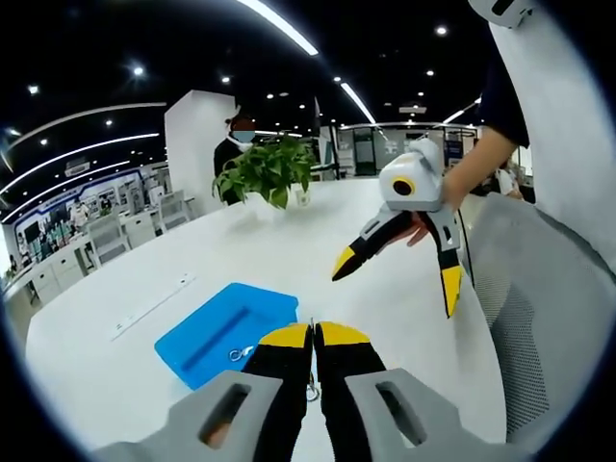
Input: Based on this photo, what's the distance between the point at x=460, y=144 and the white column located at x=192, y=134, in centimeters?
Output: The segment joining the point at x=460, y=144 and the white column located at x=192, y=134 has a length of 665.5 cm.
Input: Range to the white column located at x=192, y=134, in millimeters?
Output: The camera sees the white column located at x=192, y=134 at a depth of 2506 mm.
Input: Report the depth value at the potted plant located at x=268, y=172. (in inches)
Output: Measured from the camera, the potted plant located at x=268, y=172 is 25.9 in away.
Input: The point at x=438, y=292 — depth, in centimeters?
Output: The point at x=438, y=292 appears at a camera distance of 27.7 cm.
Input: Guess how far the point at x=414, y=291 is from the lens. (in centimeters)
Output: The distance from the camera to the point at x=414, y=291 is 29.4 cm.
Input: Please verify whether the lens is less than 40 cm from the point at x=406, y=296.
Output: Yes
